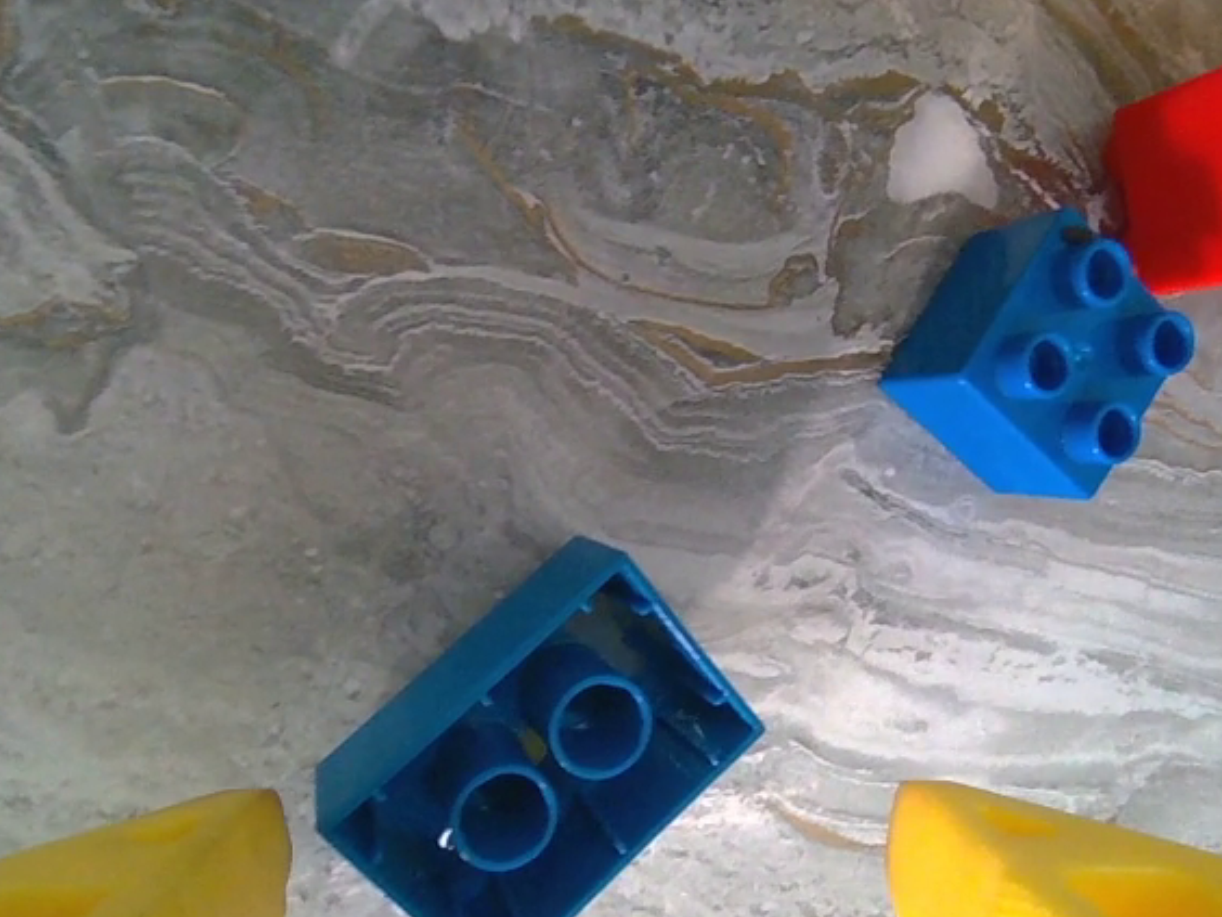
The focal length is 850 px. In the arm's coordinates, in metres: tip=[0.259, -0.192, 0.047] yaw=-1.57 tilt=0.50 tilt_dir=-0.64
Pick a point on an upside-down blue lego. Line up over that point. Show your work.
Upside-down blue lego: at (538, 761)
Going straight down, the gripper lands at: (553, 793)
Offset right in the image ≈ 0.001 m
Offset up in the image ≈ 0.000 m
Image right, in the arm's axes = (cos(yaw), sin(yaw)) = (cos(-1.57), sin(-1.57)) = (0.001, -1.000)
Image up, in the arm's axes = (-sin(yaw), cos(yaw)) = (1.000, 0.001)
Move = offset right * image right + offset up * image up = 0.001 * (0.001, -1.000) + 0.000 * (1.000, 0.001) = (0.000, -0.001) m
New position = tip + move = (0.259, -0.192) + (0.000, -0.001) = (0.259, -0.193) m
Distance to move = sqrt(0.000^2 + (-0.001)^2) = 0.001 m
Lined up to begin with (within 0.02 m)? 0.001 < 0.02, so yes
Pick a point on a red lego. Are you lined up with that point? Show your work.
Red lego: at (1190, 176)
Going straight down, the gripper lands at: (553, 793)
Offset right in the image ≈ 0.104 m
Offset up in the image ≈ 0.085 m
Image right, in the arm's axes = (cos(yaw), sin(yaw)) = (cos(-1.57), sin(-1.57)) = (0.001, -1.000)
Image up, in the arm's axes = (-sin(yaw), cos(yaw)) = (1.000, 0.001)
Move = offset right * image right + offset up * image up = 0.104 * (0.001, -1.000) + 0.085 * (1.000, 0.001) = (0.085, -0.104) m
New position = tip + move = (0.259, -0.192) + (0.085, -0.104) = (0.344, -0.296) m
Distance to move = sqrt(0.085^2 + (-0.104)^2) = 0.134 m
Lined up (within 0.02 m)? 0.134 >= 0.02, so no
